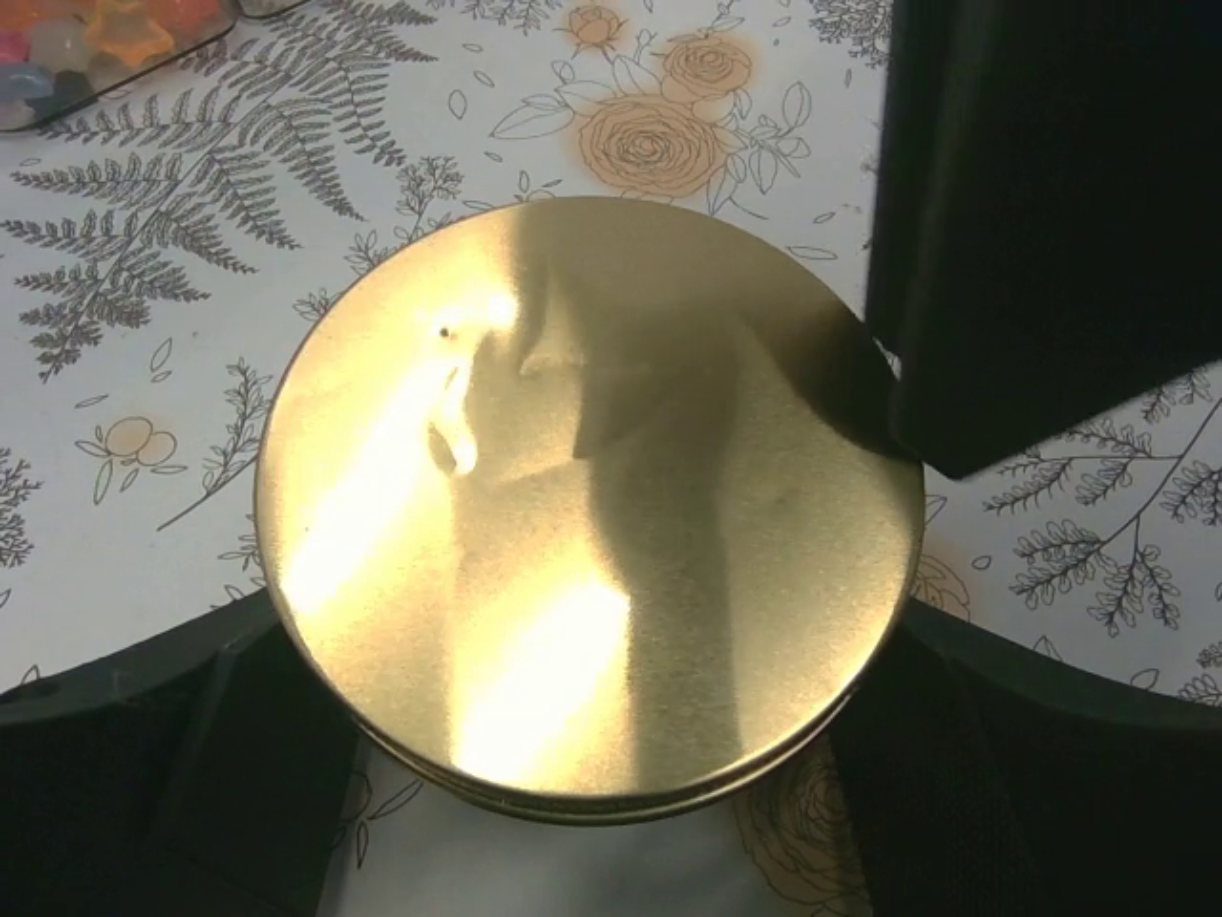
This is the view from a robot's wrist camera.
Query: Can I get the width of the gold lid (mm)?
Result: about 80 mm
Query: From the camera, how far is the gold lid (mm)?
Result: about 88 mm
